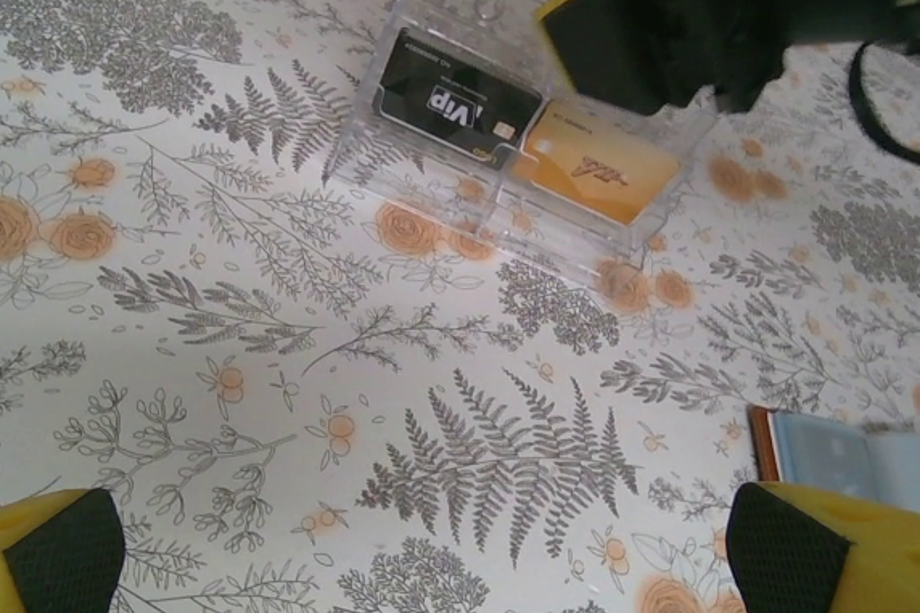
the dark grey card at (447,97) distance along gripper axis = 0.302 m.
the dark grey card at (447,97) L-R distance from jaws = 0.018 m to the right.
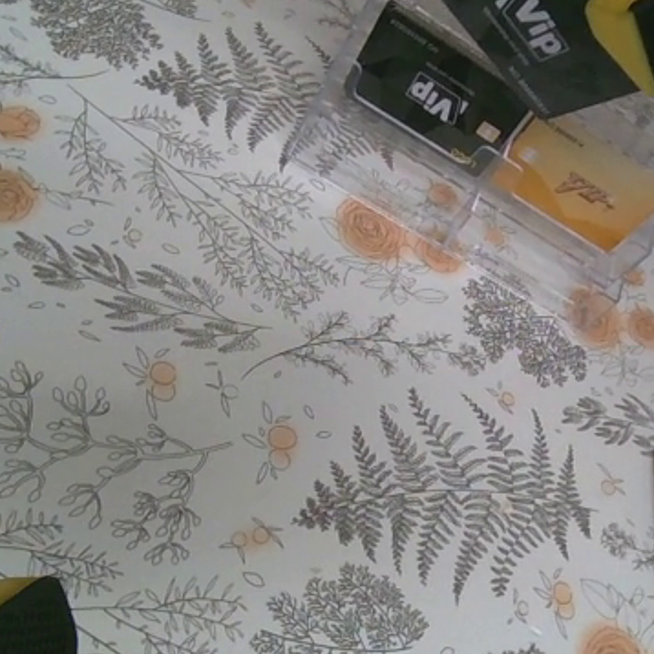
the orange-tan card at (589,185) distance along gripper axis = 0.323 m.
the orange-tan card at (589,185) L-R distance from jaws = 0.100 m to the right.
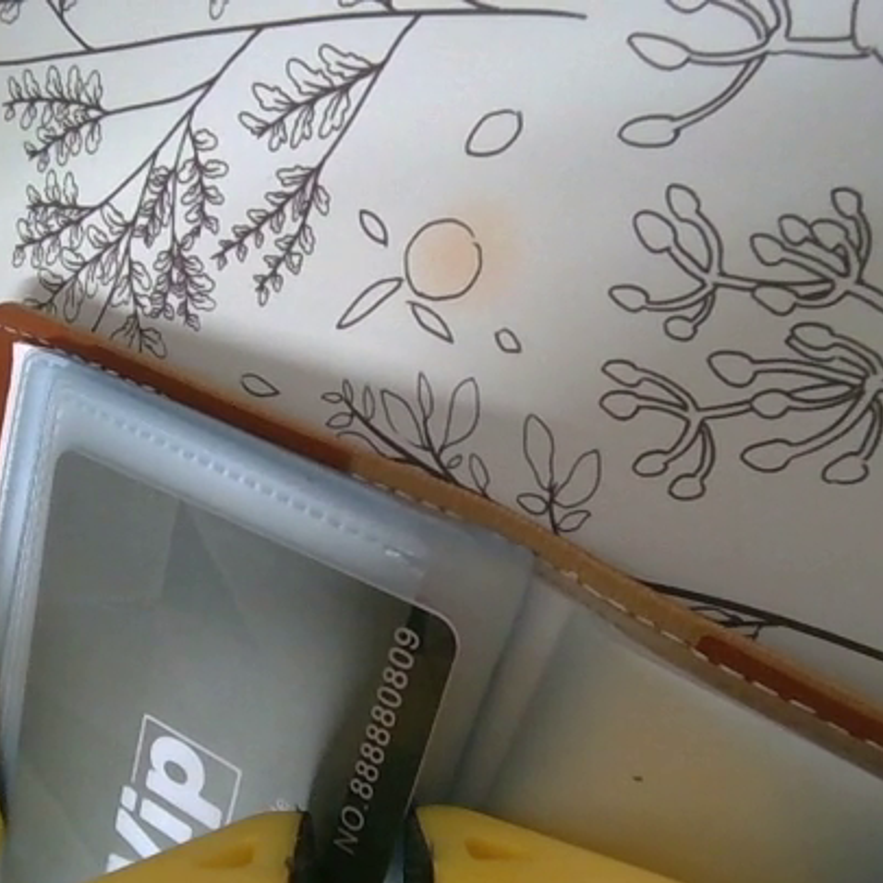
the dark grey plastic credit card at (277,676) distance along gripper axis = 0.010 m.
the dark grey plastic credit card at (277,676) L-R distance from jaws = 0.009 m to the left.
